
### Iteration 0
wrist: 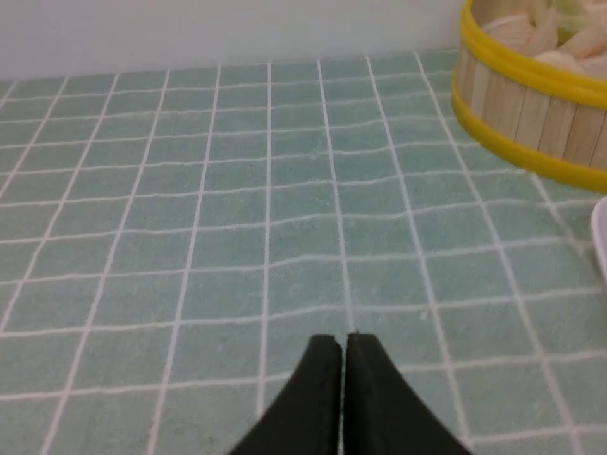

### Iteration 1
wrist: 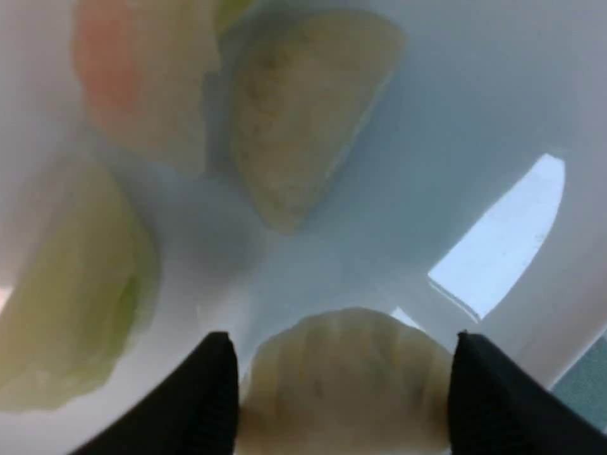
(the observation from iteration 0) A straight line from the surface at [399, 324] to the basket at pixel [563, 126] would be 0.181 meters long.
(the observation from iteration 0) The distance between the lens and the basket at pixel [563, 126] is 0.371 meters.
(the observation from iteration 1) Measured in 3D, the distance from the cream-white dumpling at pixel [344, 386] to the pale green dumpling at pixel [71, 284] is 0.069 meters.
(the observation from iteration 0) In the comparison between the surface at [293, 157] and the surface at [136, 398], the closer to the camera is the surface at [136, 398].
